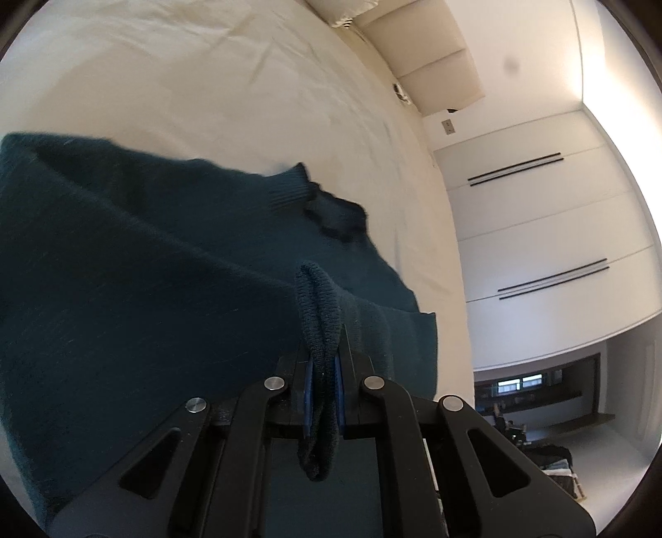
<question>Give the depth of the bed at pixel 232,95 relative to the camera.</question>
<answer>~6.6 inches.</answer>
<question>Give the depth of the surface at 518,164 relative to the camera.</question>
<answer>~69.8 inches.</answer>
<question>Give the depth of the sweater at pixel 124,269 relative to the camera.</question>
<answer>~3.3 inches.</answer>
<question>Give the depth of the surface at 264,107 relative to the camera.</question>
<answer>~7.8 inches.</answer>
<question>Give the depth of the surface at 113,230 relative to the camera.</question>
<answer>~3.2 inches.</answer>
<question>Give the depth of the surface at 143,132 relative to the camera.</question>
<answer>~4.0 inches.</answer>
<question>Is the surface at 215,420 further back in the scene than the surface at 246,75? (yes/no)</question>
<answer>No.</answer>
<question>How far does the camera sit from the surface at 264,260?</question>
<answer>~6.1 inches.</answer>
